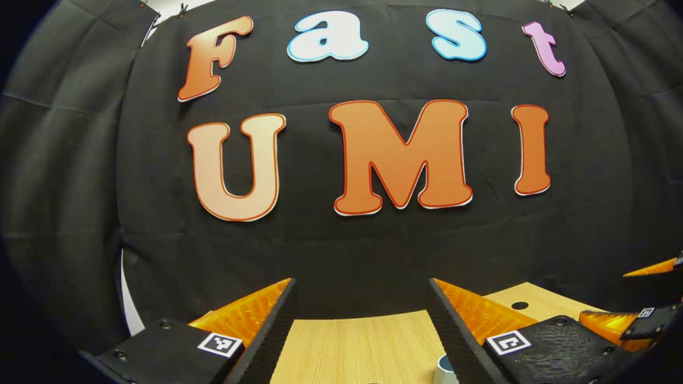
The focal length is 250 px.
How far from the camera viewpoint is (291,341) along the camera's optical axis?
23.17 inches

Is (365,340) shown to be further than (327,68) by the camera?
No

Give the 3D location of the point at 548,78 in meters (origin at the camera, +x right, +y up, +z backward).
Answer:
(0.970, 0.584, -0.744)

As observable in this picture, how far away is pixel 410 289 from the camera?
81.5 centimetres

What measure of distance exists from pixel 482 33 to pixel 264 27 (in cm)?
93.8

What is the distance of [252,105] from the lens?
0.781 m

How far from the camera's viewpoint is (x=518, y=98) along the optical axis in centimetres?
75.5

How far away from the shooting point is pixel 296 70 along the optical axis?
769 mm

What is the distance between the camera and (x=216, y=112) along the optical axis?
78.8cm

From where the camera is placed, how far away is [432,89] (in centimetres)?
76.3

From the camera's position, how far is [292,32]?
0.765m

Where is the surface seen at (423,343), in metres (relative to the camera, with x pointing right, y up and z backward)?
(0.209, -0.477, -0.534)

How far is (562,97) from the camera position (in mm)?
747

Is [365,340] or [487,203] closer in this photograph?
[365,340]

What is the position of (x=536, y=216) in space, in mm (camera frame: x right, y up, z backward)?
(787, -134, -782)

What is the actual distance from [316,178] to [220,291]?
0.644 m

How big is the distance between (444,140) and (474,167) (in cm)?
15.7

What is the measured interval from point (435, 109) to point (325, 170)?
1.430 feet

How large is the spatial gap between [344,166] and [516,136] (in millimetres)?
680

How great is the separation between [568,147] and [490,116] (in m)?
0.492

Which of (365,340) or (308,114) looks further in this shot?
(308,114)
